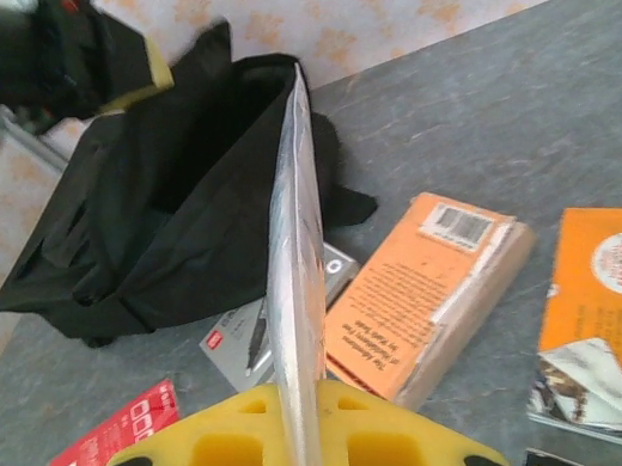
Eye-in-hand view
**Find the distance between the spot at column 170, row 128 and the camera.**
15.6 in

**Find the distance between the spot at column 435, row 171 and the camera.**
17.9 in

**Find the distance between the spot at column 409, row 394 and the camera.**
12.8 in

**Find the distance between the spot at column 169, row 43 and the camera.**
25.2 in

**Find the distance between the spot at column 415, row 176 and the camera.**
18.2 in

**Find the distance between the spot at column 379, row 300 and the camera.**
14.9 in

